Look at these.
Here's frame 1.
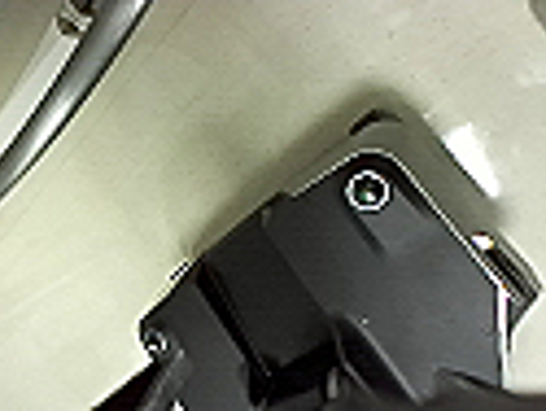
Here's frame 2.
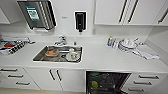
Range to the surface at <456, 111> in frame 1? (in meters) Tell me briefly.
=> Approximately 0.745 metres.
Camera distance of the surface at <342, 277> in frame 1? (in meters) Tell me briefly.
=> That's 0.603 metres.
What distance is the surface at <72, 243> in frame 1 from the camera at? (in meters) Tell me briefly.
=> 1.244 metres, roughly.
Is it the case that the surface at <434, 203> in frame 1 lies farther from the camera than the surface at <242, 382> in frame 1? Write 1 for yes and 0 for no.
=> 0
